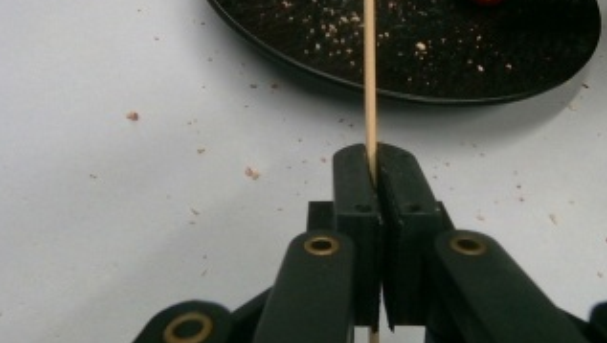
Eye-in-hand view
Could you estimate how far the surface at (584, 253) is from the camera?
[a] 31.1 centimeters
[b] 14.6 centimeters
b
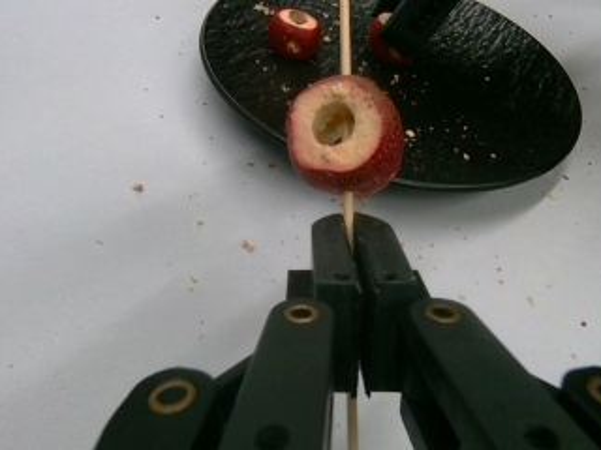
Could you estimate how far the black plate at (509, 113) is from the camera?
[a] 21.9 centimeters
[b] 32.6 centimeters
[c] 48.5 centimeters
a
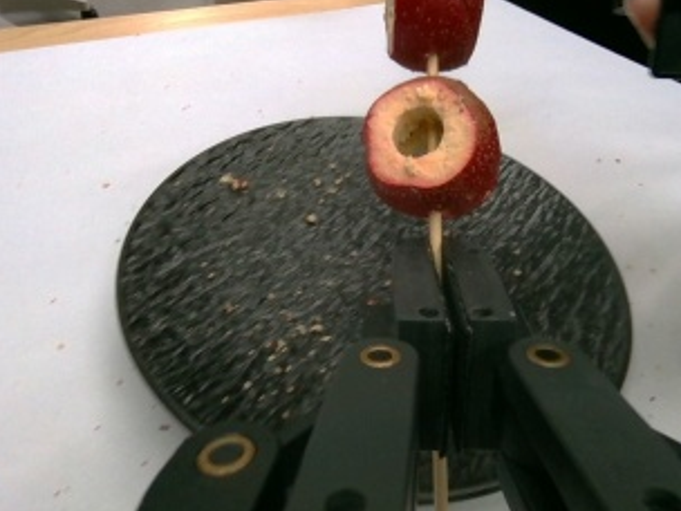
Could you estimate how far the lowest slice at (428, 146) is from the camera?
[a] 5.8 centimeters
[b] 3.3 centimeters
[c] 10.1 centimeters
c
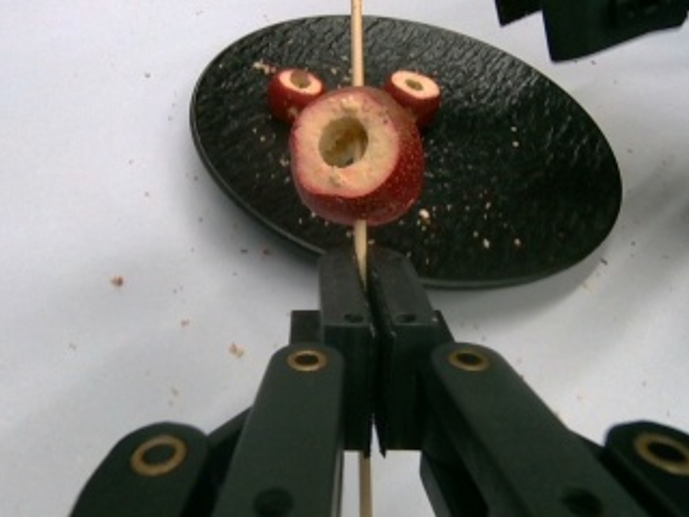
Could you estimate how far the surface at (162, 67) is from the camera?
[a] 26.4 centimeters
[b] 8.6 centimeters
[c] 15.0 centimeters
a
